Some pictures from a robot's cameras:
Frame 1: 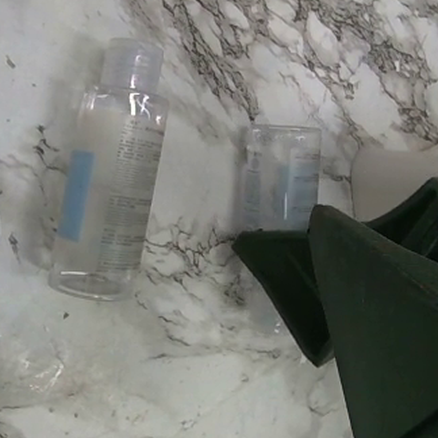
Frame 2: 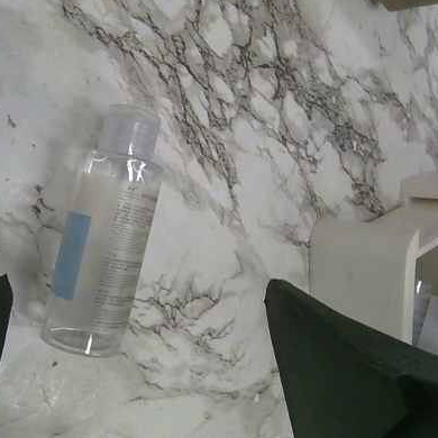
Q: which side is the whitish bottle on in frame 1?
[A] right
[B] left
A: B
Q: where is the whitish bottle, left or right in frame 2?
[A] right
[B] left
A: B
